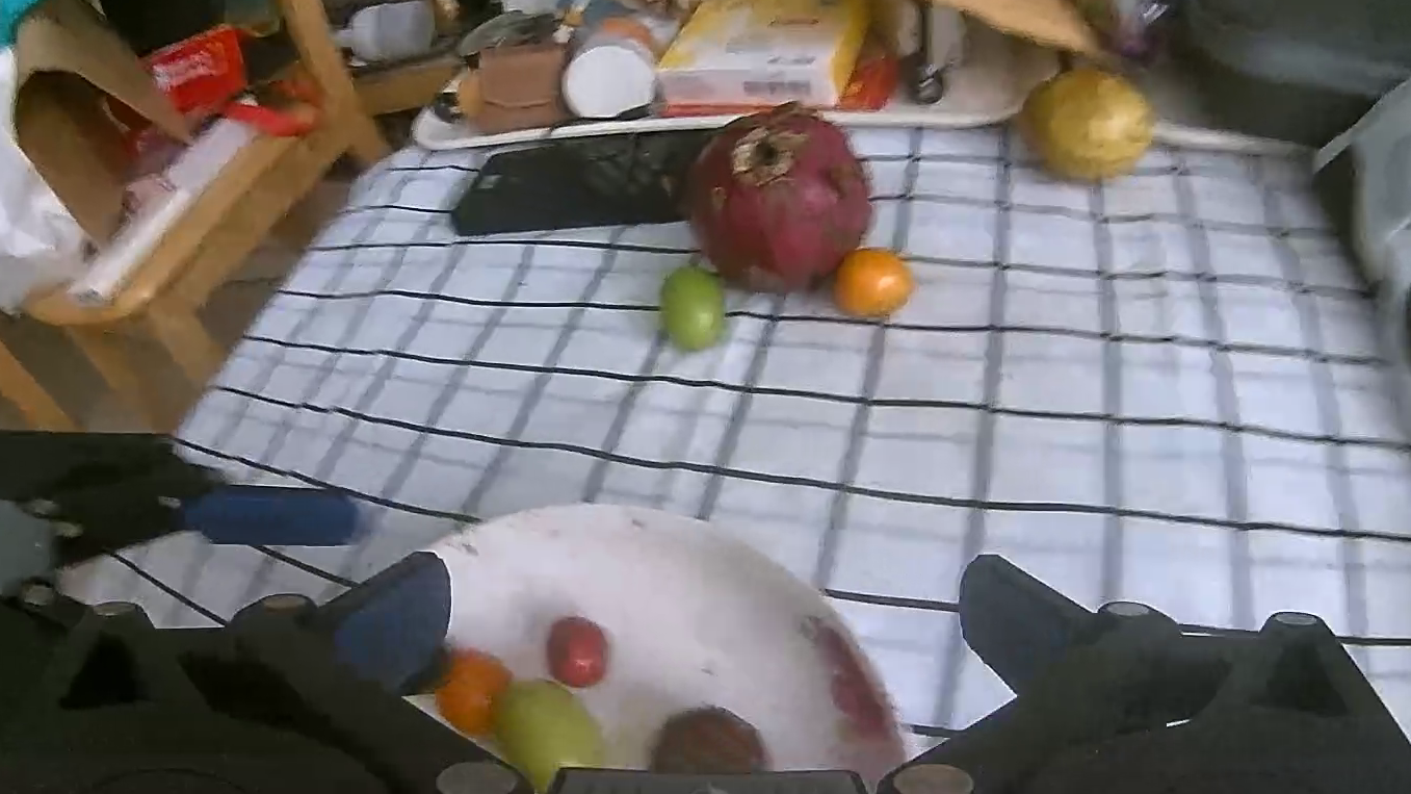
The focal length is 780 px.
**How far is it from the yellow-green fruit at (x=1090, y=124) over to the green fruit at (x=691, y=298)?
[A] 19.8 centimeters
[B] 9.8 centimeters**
[A] 19.8 centimeters

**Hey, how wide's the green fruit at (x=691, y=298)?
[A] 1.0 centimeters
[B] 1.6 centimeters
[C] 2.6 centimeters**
[C] 2.6 centimeters

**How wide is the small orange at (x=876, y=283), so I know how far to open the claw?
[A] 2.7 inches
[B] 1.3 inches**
[B] 1.3 inches

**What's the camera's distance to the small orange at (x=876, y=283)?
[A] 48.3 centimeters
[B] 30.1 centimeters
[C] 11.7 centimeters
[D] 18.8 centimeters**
[B] 30.1 centimeters

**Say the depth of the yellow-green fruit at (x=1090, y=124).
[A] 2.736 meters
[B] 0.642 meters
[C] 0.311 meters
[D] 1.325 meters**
[C] 0.311 meters

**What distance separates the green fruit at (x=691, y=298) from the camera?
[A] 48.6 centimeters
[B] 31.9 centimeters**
[B] 31.9 centimeters

